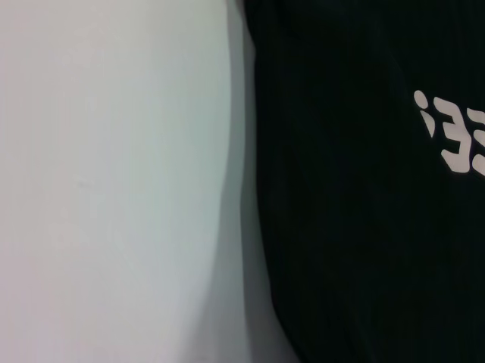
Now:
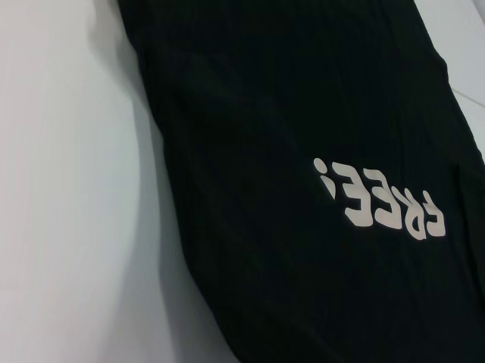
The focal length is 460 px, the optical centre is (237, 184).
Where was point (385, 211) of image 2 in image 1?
[484, 158]
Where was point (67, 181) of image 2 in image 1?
[155, 84]
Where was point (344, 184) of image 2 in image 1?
[444, 123]
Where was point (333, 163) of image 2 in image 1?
[435, 99]
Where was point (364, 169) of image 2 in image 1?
[468, 109]
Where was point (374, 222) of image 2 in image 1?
[471, 169]
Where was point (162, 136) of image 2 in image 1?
[255, 47]
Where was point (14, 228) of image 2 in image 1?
[101, 127]
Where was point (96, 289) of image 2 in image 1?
[177, 200]
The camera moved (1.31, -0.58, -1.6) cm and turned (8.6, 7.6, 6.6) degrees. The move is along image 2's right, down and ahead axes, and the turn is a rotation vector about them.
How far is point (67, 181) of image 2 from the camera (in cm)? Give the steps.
Match in image 1: (155, 84)
Lens distortion: small
Corrected for the turn = (155, 84) rotated by (-8.6, -7.6, -6.6) degrees = (85, 166)
Shift in x = 85 - 67 = 18 px
Pixels from centre = 85 - 237 = -152 px
Depth = (focal length * move right - pixels from centre * move ahead) / shift = (460 * 1.31 - (-152) * (-1.6)) / 18 = (602.6 - 243.2) / 18 = 359.4 / 18 = 20.0 cm
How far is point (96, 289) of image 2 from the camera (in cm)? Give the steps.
Match in image 1: (177, 200)
Lens distortion: small
Corrected for the turn = (177, 200) rotated by (-8.6, -7.6, -6.6) degrees = (118, 282)
Shift in x = 118 - 96 = 22 px
Pixels from centre = 118 - 237 = -119 px
Depth = (focal length * move right - pixels from centre * move ahead) / shift = (460 * 1.31 - (-119) * (-1.6)) / 22 = (602.6 - 190.4) / 22 = 412.2 / 22 = 18.7 cm
